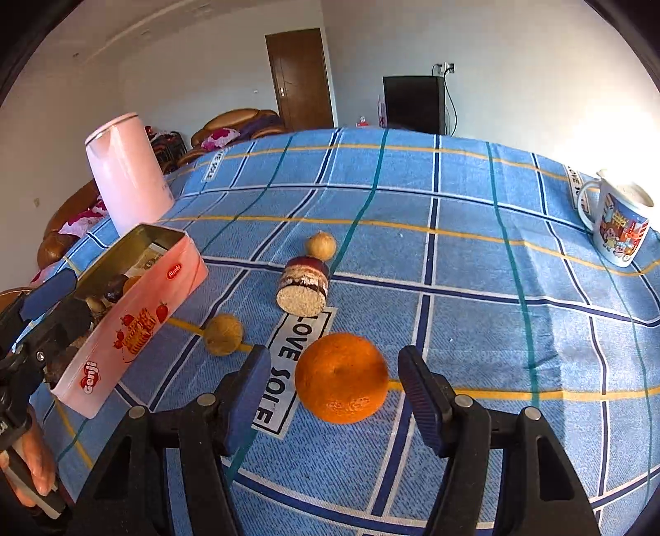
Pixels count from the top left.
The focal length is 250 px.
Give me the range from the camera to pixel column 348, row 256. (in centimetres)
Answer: 21.5 centimetres.
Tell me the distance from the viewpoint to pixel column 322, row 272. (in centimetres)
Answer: 17.0 centimetres.
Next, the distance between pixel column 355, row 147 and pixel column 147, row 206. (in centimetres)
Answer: 36.2 centimetres.
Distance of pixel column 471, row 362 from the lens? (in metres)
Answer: 0.131 metres.
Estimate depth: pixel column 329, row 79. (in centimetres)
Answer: 318.5 centimetres.
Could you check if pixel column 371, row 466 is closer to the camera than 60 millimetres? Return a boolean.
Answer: False
